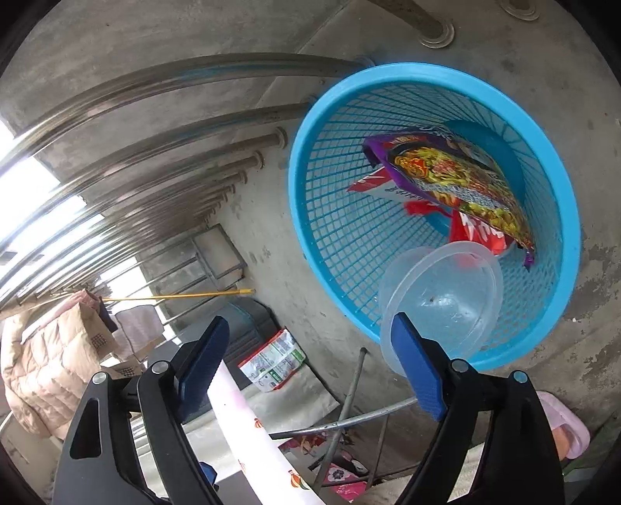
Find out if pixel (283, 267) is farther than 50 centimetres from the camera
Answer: yep
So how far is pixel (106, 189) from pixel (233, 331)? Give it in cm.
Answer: 97.1
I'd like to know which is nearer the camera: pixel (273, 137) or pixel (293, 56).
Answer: pixel (293, 56)
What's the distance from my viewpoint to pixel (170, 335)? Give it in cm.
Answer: 143.9
